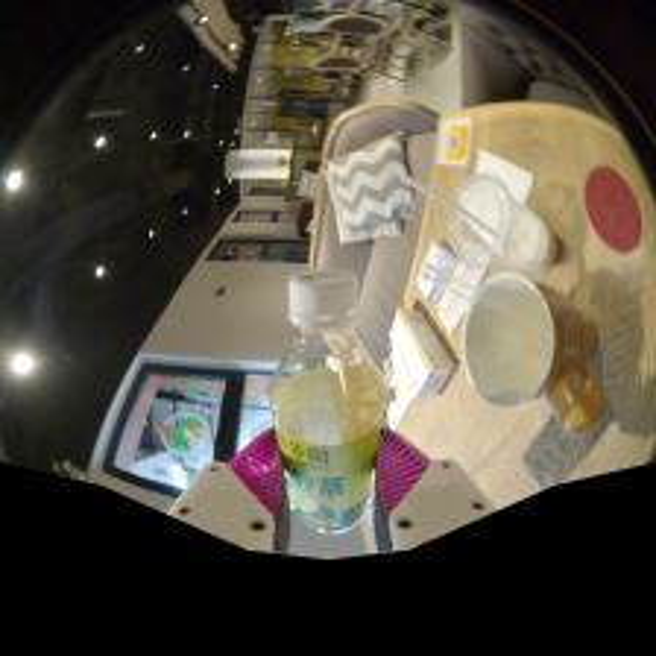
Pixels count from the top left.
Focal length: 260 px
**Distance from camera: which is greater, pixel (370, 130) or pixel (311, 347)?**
In terms of distance to the camera, between pixel (370, 130) and pixel (311, 347) the larger belongs to pixel (370, 130).

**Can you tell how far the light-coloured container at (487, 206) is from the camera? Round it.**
The camera is separated from the light-coloured container at (487, 206) by 0.17 m.

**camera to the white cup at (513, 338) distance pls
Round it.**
From the lens, the white cup at (513, 338) is about 0.17 m away.

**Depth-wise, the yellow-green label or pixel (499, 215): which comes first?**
Between the yellow-green label and pixel (499, 215), the one closer to the camera is the yellow-green label.

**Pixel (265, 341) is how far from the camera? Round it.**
The image puts pixel (265, 341) at a depth of 2.28 m.

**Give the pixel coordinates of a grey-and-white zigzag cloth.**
(373, 185)

